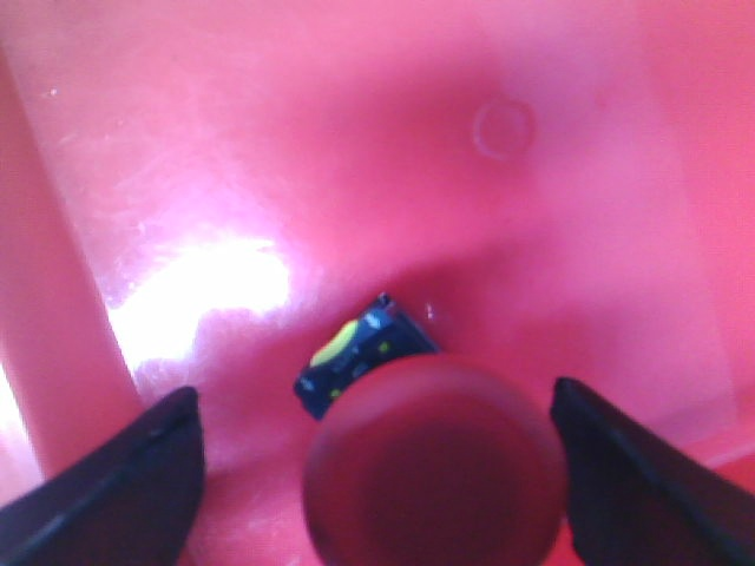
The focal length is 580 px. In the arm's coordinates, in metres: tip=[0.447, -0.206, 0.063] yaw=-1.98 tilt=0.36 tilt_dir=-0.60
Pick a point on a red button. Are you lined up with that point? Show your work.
Red button: pixel (429, 466)
Spot straight below the gripper: (388, 428)
Error right in the image ≈ 0.002 m
Error up in the image ≈ 0.004 m
Image right, in the arm's axes = (cos(yaw), sin(yaw)) = (cos(-1.98), sin(-1.98)) = (-0.398, -0.917)
Image up, in the arm's axes = (-sin(yaw), cos(yaw)) = (0.917, -0.398)
Move = error right · image right + error up · image up = 0.002 · (-0.398, -0.917) + 0.004 · (0.917, -0.398) = (0.003, -0.003) m
Target = tip + move = (0.447, -0.206) + (0.003, -0.003) = (0.450, -0.209) m
Length of the move = √(0.003² + (-0.003)²) = 0.004 m
Lined up (within 0.02 m)? 0.004 < 0.02, so yes
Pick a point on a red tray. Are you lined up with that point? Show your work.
Red tray: pixel (354, 153)
Spot straight below the gripper: (388, 428)
Error right in the image ≈ -0.005 m
Error up in the image ≈ 0.063 m
Image right, in the arm's axes = (cos(yaw), sin(yaw)) = (cos(-1.98), sin(-1.98)) = (-0.398, -0.917)
Image up, in the arm's axes = (-sin(yaw), cos(yaw)) = (0.917, -0.398)
Move = error right · image right + error up · image up = -0.005 · (-0.398, -0.917) + 0.063 · (0.917, -0.398) = (0.060, -0.020) m
Target = tip + move = (0.447, -0.206) + (0.060, -0.020) = (0.507, -0.226) m
Length of the move = √(0.060² + (-0.020)²) = 0.063 m
Lined up (within 0.02 m)? 0.063 ≥ 0.02, so no
